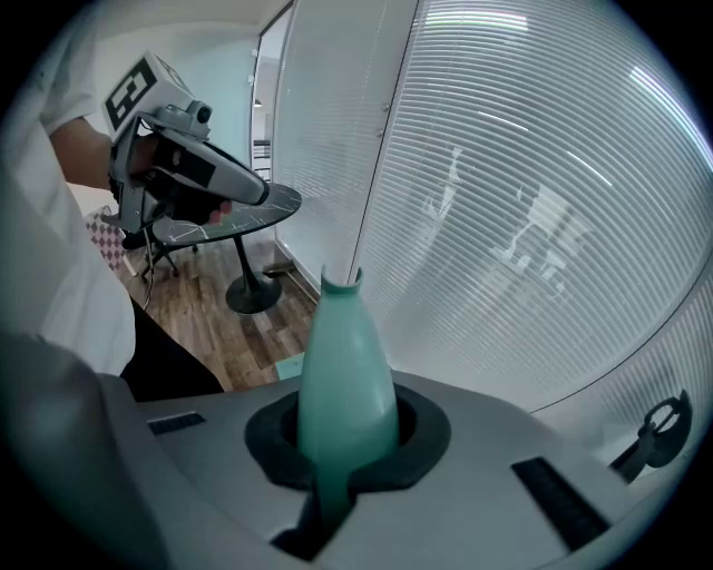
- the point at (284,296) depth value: 123cm
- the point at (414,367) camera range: 82cm
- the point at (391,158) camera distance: 51cm
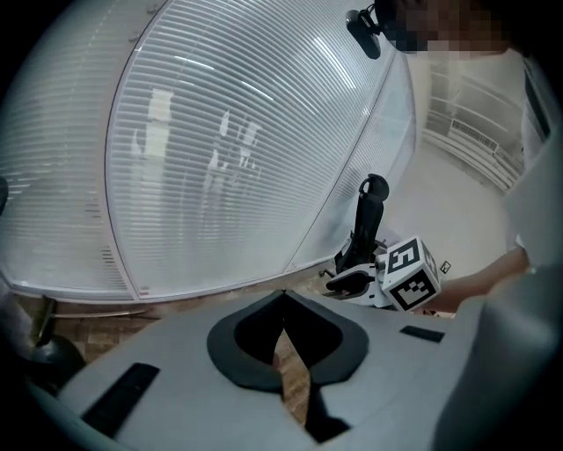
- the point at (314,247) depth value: 125cm
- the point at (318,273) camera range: 144cm
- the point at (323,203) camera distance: 90cm
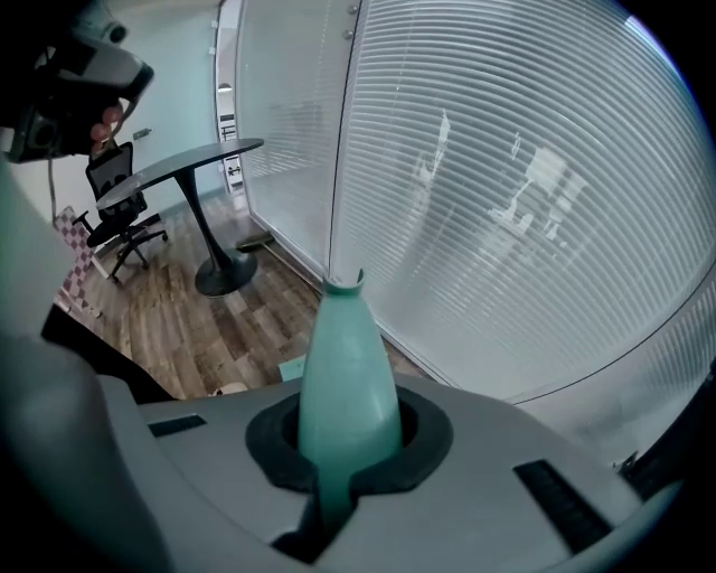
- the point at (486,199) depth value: 31cm
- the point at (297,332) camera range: 78cm
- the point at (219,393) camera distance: 49cm
